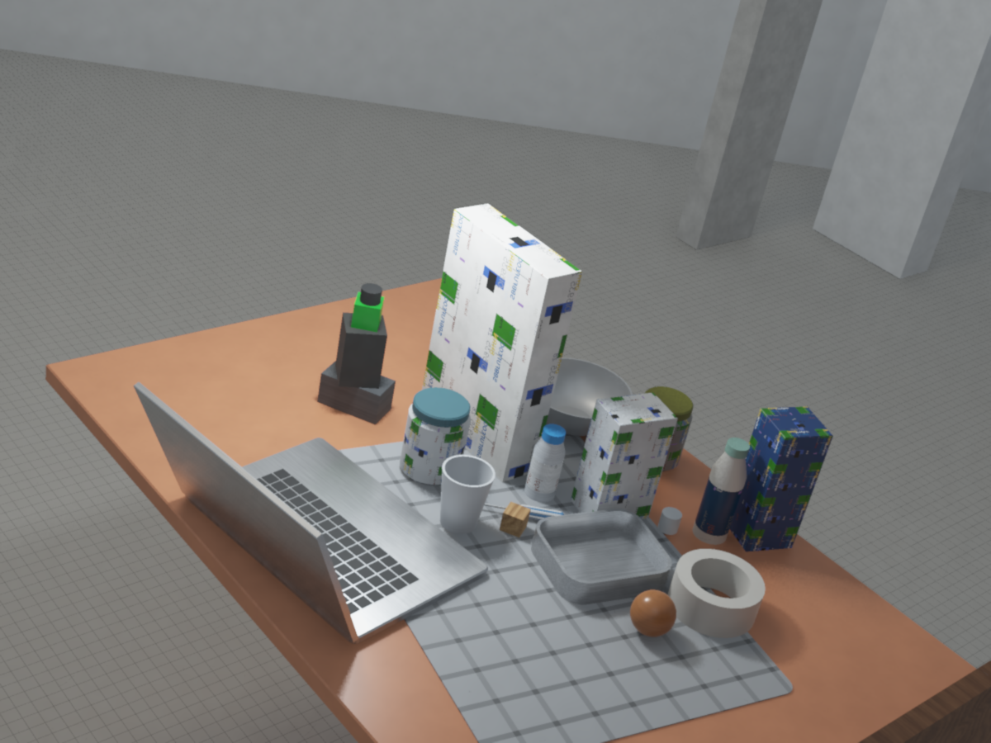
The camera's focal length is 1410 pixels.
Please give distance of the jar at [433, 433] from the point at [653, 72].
Around 10.9 feet.
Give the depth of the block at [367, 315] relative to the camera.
Around 6.3 feet.
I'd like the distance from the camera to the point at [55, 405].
Around 10.0 feet.
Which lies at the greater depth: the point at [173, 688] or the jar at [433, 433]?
The point at [173, 688].
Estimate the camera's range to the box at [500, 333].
Around 6.1 feet.
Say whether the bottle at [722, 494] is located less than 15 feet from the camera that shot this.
Yes.
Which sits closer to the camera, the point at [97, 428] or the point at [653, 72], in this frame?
The point at [97, 428].
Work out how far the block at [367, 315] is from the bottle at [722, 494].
Around 1.8 feet.
